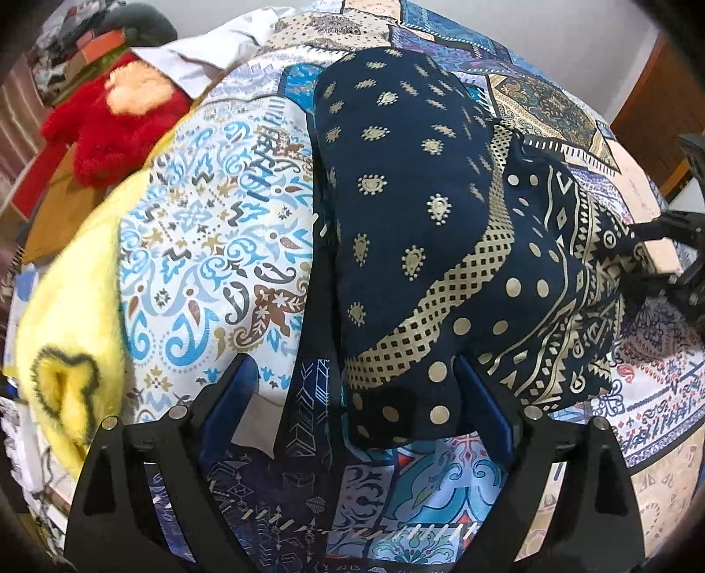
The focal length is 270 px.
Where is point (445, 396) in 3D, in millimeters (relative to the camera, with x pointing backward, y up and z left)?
(-91, -42, -35)

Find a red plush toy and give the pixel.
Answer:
(110, 128)

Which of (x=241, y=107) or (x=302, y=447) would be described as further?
(x=241, y=107)

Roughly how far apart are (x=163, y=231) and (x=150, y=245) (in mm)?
11

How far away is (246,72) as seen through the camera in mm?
241

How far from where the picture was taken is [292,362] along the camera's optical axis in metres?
0.118

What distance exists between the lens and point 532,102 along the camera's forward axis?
0.820ft

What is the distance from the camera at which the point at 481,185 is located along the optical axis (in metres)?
0.104

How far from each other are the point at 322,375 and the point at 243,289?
6.0cm

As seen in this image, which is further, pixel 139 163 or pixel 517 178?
pixel 139 163

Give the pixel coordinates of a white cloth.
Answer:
(207, 62)

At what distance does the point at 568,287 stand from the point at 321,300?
0.400 feet

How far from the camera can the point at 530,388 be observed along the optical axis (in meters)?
0.124

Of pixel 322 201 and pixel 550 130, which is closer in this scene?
pixel 322 201

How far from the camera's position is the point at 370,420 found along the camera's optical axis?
106 mm

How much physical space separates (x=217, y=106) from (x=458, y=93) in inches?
7.55

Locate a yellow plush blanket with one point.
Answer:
[66, 335]

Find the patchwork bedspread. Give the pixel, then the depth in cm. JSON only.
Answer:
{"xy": [212, 229], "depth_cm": 12.0}

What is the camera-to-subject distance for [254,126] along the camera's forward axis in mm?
151

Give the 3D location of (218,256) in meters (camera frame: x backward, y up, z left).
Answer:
(-0.115, 0.013, 0.062)

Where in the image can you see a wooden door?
(661, 110)

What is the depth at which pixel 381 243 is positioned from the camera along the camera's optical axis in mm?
100
